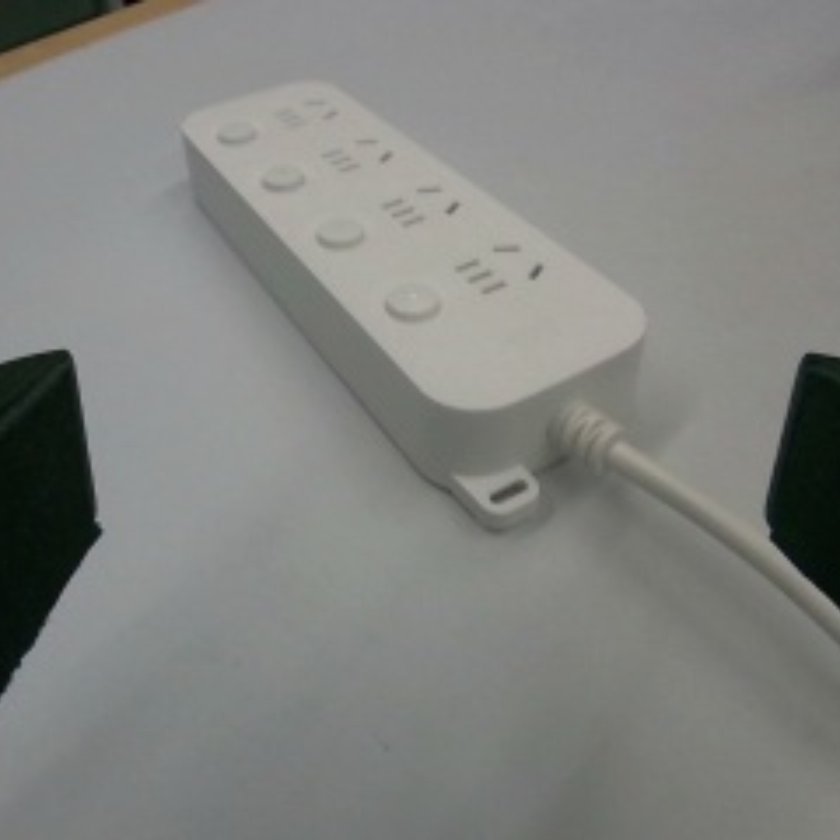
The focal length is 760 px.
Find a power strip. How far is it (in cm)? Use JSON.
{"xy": [474, 330], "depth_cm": 19.7}
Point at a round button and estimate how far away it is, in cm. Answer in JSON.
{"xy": [414, 306], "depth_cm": 20.4}
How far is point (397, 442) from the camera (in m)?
0.210
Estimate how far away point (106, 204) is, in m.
0.323
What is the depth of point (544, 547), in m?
0.184
